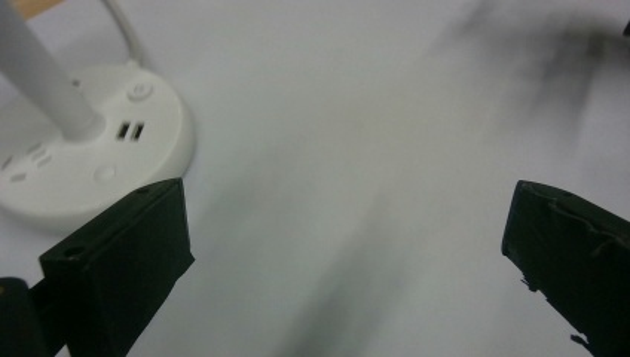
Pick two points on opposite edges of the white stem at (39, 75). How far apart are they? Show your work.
Real size ≈ 2.1 cm
Endpoints: (20, 91), (56, 62)
Apparent size = √((56 − 20)² + (91 − 62)²) = 46 px
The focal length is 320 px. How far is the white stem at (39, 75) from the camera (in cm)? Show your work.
Distance = focal length × real size ÷ apparent size = 320 × 2.1 ÷ 46 = 14.6 cm
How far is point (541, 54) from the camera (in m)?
0.295
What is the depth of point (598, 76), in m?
0.282
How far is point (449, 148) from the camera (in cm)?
23.8
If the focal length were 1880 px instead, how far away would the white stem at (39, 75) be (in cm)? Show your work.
Distance = focal length × real size ÷ apparent size = 1880 × 2.1 ÷ 46 = 85.8 cm
